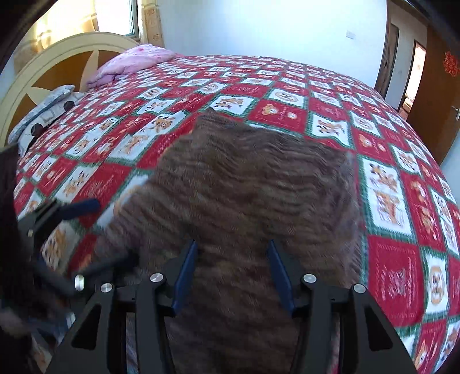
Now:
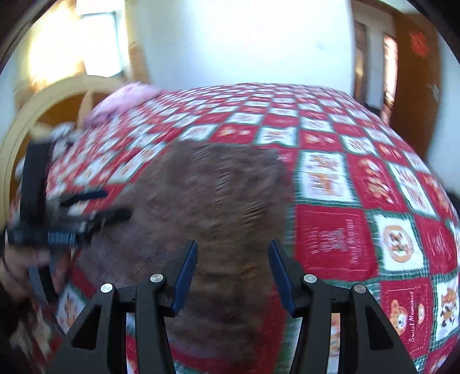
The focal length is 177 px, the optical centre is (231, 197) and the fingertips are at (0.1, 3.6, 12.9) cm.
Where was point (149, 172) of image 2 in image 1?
[176, 159]
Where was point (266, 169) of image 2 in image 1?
[346, 181]
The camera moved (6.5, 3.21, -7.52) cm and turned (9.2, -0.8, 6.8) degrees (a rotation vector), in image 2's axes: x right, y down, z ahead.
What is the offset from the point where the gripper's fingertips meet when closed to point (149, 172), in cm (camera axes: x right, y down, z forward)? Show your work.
Same point in image 1: (176, 159)
Lens distortion: too large to triangulate
Depth by eye ≈ 26.2 cm
Right of the camera ≈ -13.3 cm
Down from the camera ≈ -4.1 cm
Offset = (right, down, depth) − fingertips = (-13.3, -4.1, 26.2) − (0.1, 3.6, 12.9) = (-13.4, -7.7, 13.3) cm
If I closed now, would that point be between the fingertips? no
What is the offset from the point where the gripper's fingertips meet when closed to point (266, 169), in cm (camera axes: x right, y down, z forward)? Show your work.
Same point in image 1: (346, 181)
Lens distortion: too large to triangulate
Depth by eye ≈ 23.7 cm
Right of the camera ≈ 4.8 cm
Down from the camera ≈ -3.9 cm
Offset = (right, down, depth) − fingertips = (4.8, -3.9, 23.7) − (0.1, 3.6, 12.9) = (4.7, -7.5, 10.8) cm
If I closed now, would that point be between the fingertips? no
